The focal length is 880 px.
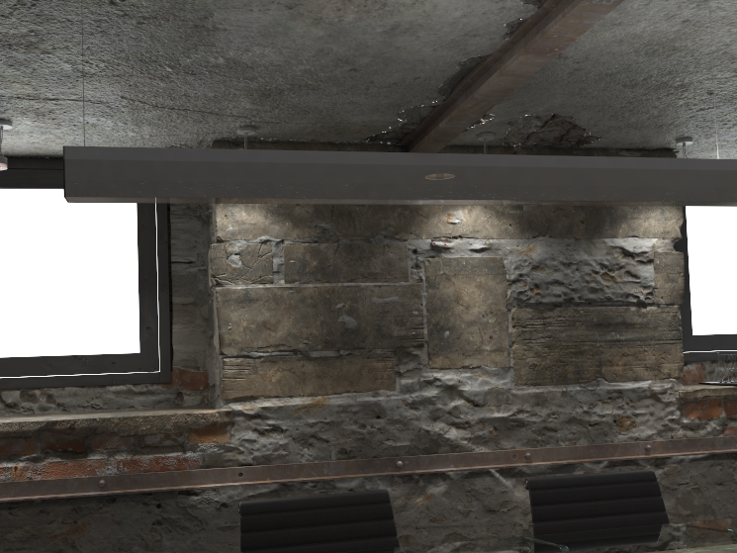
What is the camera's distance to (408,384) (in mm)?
3610

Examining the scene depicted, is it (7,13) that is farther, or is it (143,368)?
(143,368)

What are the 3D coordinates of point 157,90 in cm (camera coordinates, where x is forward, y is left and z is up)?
(290, 69, 61)

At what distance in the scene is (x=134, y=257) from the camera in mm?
3810

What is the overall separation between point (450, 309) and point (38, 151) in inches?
71.9

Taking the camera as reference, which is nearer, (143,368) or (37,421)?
(37,421)

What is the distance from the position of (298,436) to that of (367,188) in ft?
5.50

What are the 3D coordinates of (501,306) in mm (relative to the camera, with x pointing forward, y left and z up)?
(3732, -566, -127)

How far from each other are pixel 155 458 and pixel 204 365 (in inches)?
21.8

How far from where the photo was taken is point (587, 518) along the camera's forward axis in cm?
286

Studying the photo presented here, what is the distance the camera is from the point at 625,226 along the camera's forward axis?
12.8 feet

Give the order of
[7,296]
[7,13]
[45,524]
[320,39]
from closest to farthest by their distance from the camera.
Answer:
[7,13] < [320,39] < [45,524] < [7,296]

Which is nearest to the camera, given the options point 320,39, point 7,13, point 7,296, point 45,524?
point 7,13

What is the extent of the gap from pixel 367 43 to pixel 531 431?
74.9 inches

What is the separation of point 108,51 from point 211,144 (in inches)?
45.4

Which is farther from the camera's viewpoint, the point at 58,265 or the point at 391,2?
the point at 58,265

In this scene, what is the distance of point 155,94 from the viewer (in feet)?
9.65

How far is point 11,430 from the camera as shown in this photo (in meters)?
3.25

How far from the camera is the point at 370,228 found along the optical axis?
3.64 m

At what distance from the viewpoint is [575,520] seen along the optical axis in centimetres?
285

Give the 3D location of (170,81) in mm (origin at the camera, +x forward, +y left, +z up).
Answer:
(2813, 625, 615)

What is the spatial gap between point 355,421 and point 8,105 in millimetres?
1729

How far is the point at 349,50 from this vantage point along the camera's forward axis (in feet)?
8.49
